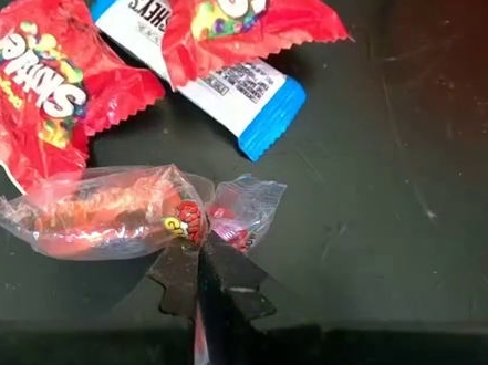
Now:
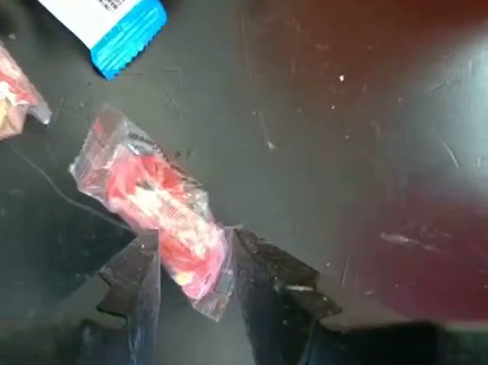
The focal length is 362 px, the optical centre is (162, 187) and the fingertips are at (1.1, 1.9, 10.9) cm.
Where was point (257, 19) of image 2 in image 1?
[400, 83]
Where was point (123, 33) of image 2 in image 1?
[266, 118]
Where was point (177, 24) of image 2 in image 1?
[316, 100]
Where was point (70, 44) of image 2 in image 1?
[215, 130]
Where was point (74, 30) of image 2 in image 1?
[224, 123]
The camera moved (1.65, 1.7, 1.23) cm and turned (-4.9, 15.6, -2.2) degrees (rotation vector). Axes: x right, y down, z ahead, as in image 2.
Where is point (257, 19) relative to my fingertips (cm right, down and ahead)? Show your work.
Same point in image 1: (400, 83)
Lens distortion: small
With the camera's turn undone = (400, 83) rotated by (4.9, -15.6, 2.2) degrees = (285, 71)
Parallax in y = 71 - 19 = 52 px
Pixels from centre = 71 - 187 = -116 px
Depth = (focal length * move down - pixels from centre * move ahead) / parallax = (362 * 1.7 - (-116) * 1.23) / 52 = (615.4 - (-142.68)) / 52 = 758.08 / 52 = 14.6 cm
Right of the camera = (x - centre x) * depth / focal length = (257 - 162) * 14.6 / 362 = 3.8 cm
Down from the camera = (y - centre y) * depth / focal length = (19 - 187) * 14.6 / 362 = -6.8 cm
Offset = (right, down, depth) - fingertips = (3.8, -6.8, 14.6) - (1.1, 1.9, 10.9) = (2.7, -8.7, 3.7) cm
If I closed now, would that point be between the fingertips? no
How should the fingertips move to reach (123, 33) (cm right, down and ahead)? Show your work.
Same point in image 1: (266, 118)
Lens distortion: small
With the camera's turn undone = (266, 118) rotated by (4.9, -15.6, 2.2) degrees = (169, 91)
Parallax in y = 91 - 33 = 58 px
Pixels from centre = 91 - 187 = -96 px
Depth = (focal length * move down - pixels from centre * move ahead) / parallax = (362 * 1.7 - (-96) * 1.23) / 58 = (615.4 - (-118.08)) / 58 = 733.48 / 58 = 12.6 cm
Right of the camera = (x - centre x) * depth / focal length = (123 - 162) * 12.6 / 362 = -1.4 cm
Down from the camera = (y - centre y) * depth / focal length = (33 - 187) * 12.6 / 362 = -5.4 cm
Offset = (right, down, depth) - fingertips = (-1.4, -5.4, 12.6) - (1.1, 1.9, 10.9) = (-2.5, -7.3, 1.7) cm
If I closed now, would that point be between the fingertips? no
